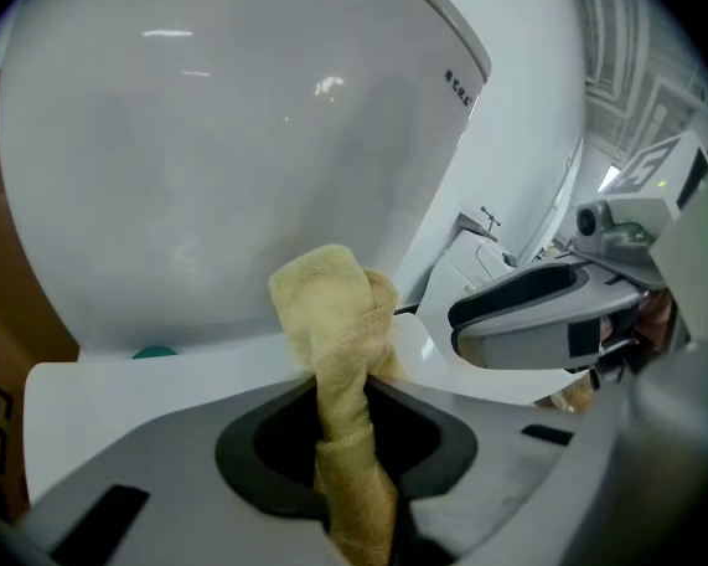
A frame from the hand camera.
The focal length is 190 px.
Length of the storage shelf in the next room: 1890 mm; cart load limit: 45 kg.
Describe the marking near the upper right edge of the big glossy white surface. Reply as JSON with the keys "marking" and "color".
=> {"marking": "a short row of small printed characters", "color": "dark"}
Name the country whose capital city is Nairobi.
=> Nairobi is the capital of Kenya.
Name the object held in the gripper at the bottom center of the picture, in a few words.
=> A twisted yellow cloth.
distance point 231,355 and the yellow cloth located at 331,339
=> Straight line: 7.5 centimetres.
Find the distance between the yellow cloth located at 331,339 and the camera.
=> Maybe 9.0 centimetres.
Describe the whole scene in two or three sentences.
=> A grey and black gripper holds a twisted yellow cloth in front of a large, glossy white surface. On the right is more grey and white robotic equipment, with a white wall and a ceiling behind it. A brown surface is visible along the left edge.
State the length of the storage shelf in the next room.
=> The storage shelf in the next room is 1890 mm long.
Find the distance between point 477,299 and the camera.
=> Depth: 13.0 centimetres.
